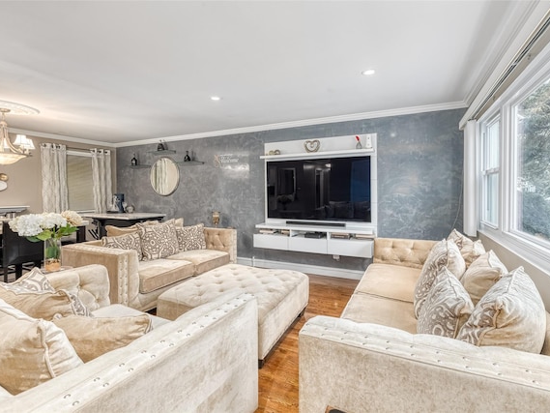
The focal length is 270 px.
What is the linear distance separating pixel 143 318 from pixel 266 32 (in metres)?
1.86

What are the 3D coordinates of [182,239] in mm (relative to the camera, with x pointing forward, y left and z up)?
(3701, 1234, -439)

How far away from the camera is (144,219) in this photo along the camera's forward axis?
5.26m

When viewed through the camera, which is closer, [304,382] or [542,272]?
[304,382]

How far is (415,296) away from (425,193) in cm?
211

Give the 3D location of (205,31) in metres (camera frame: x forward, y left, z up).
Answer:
(1.88, 0.47, 1.19)

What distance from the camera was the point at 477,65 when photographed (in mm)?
2268

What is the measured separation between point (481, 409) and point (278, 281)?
1834 mm

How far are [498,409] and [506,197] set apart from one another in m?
1.92

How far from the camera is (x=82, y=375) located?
76 cm

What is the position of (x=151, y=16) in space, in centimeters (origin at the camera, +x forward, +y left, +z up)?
(173, 77, 118)

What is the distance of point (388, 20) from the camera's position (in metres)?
1.73

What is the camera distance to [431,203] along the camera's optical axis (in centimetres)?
338

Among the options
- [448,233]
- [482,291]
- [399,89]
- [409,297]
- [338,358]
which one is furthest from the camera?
[448,233]

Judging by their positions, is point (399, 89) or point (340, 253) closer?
point (399, 89)

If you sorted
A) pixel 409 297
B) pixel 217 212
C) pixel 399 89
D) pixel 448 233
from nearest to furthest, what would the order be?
pixel 409 297 < pixel 399 89 < pixel 448 233 < pixel 217 212

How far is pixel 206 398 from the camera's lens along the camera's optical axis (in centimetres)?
108

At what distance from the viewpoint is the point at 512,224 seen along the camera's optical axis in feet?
6.84

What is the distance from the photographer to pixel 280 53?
2.15 m

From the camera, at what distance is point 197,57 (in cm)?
223

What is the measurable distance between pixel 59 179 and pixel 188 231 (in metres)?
3.28

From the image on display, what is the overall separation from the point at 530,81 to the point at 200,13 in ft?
7.04

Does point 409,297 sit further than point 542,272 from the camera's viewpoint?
Yes
